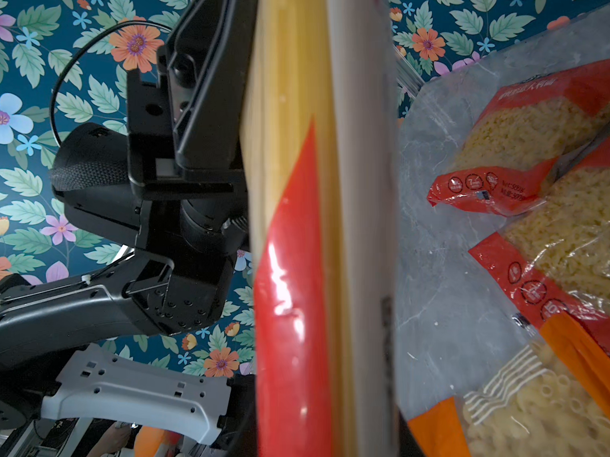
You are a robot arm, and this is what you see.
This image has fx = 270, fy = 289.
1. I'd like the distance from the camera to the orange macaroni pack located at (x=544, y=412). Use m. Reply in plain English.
Close to 0.197 metres.
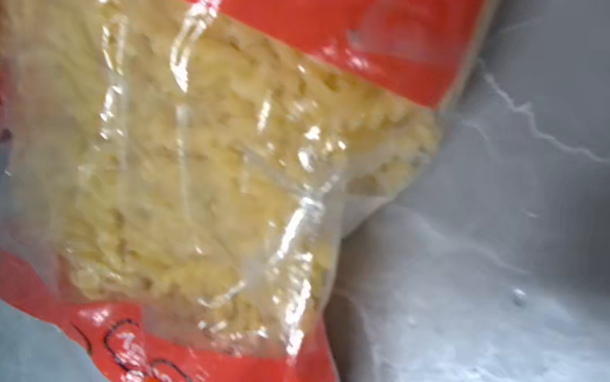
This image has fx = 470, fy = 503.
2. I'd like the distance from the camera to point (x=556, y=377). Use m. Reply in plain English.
Close to 0.118 metres.
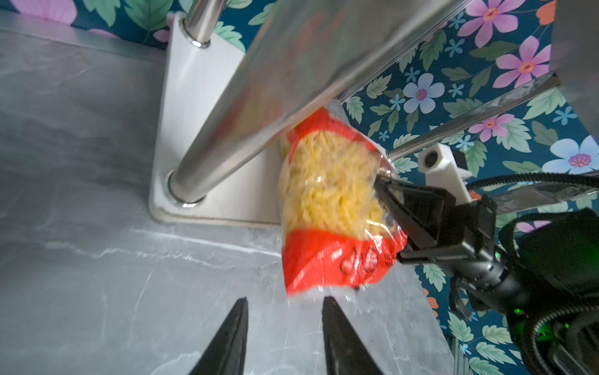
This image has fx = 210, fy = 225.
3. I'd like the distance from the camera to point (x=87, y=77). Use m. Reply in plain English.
Close to 0.195 metres.
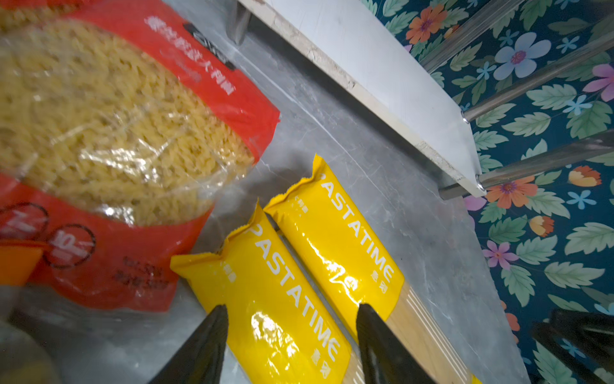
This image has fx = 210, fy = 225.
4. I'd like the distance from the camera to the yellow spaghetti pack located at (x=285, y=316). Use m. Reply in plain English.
Close to 0.170 metres.
